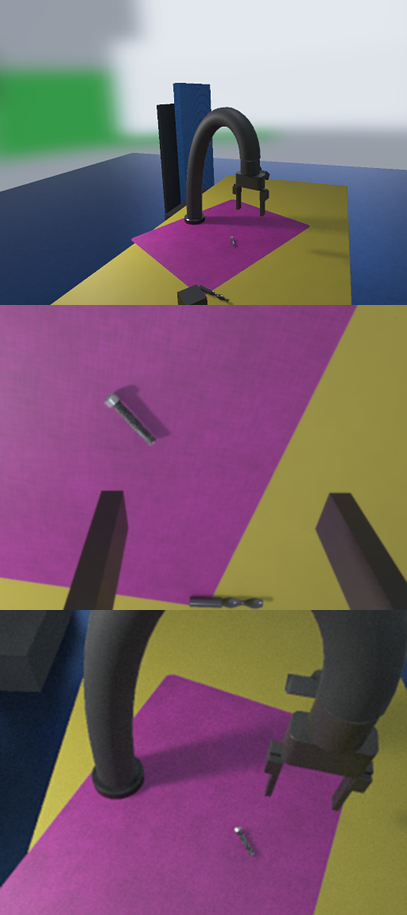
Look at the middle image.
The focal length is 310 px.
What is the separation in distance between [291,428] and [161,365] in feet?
0.38

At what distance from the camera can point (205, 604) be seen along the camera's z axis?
379 millimetres

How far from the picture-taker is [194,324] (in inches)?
8.11

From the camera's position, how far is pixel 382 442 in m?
0.26

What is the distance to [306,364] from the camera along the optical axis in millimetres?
224

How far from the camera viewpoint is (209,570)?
1.177 ft

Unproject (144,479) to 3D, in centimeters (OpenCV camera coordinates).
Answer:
(-5.4, 2.0, 28.0)

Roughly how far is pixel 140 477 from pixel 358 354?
19.7 centimetres

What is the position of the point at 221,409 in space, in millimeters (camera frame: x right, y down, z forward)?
(13, -38, 242)

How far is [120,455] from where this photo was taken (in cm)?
26.5

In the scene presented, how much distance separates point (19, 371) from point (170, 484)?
5.91 inches

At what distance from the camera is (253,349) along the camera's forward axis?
0.22 meters

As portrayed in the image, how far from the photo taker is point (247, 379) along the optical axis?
0.23m

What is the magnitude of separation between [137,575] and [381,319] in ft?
1.11

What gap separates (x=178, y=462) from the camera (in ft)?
0.89

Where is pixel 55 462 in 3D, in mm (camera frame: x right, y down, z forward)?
(-131, 4, 267)
